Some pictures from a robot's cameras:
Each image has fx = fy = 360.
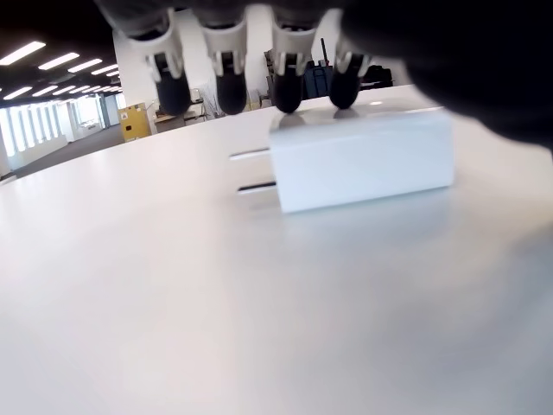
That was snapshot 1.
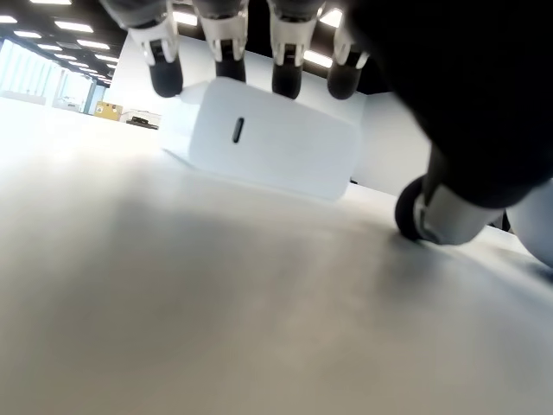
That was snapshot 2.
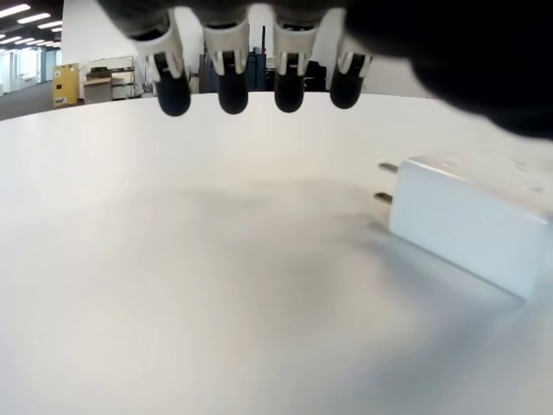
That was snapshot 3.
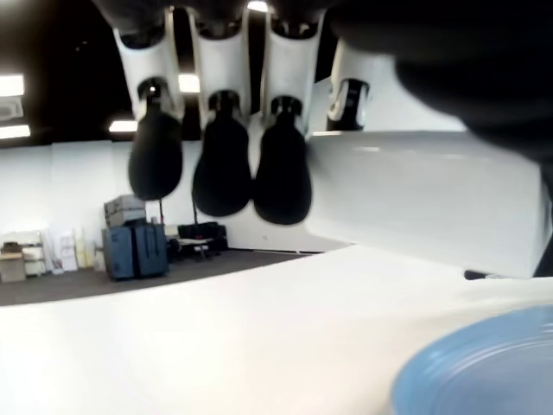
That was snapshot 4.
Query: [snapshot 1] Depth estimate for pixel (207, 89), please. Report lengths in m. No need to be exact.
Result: 6.6 m
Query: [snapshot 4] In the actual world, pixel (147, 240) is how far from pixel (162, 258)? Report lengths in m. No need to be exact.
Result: 0.3 m
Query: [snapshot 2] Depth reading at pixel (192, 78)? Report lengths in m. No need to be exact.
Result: 6.6 m
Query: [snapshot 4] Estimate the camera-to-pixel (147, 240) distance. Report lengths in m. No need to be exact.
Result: 4.8 m
